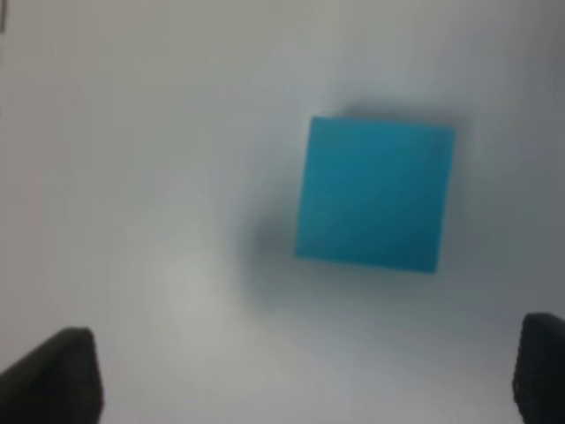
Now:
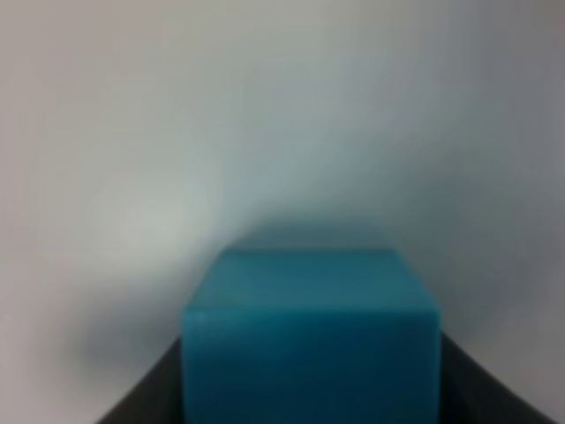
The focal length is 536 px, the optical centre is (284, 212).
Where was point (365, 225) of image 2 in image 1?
[451, 116]
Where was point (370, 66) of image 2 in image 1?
[448, 14]
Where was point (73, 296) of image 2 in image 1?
[265, 173]
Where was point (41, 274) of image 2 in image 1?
[246, 160]
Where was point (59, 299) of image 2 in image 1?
[256, 176]
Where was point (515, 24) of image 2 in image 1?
out of view
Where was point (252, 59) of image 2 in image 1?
[373, 17]
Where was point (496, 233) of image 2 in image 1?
[540, 115]
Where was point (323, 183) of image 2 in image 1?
[422, 90]
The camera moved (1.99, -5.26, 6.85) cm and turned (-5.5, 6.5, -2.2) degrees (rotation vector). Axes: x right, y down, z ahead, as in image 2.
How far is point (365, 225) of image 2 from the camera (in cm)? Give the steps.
In image 1: (451, 116)
Lens distortion: small
Corrected for the turn = (451, 116) rotated by (5.5, -6.5, 2.2) degrees = (394, 71)
Parallax in y = 71 - 225 = -154 px
Pixels from centre = 71 - 212 = -141 px
Depth = (focal length × move down - pixels from centre × move ahead) / parallax = (536 × (-5.26) - (-141) × 6.85) / (-154) = (-2819.36 - (-965.85)) / (-154) = -1853.51 / (-154) = 12.0 cm
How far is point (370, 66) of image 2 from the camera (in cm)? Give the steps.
In image 1: (448, 14)
Lens distortion: small
Corrected for the turn = (448, 14) rotated by (5.5, -6.5, 2.2) degrees = (397, -35)
Parallax in y = -35 - 66 = -101 px
Pixels from centre = -35 - 212 = -247 px
Depth = (focal length × move down - pixels from centre × move ahead) / parallax = (536 × (-5.26) - (-247) × 6.85) / (-101) = (-2819.36 - (-1691.95)) / (-101) = -1127.41 / (-101) = 11.2 cm
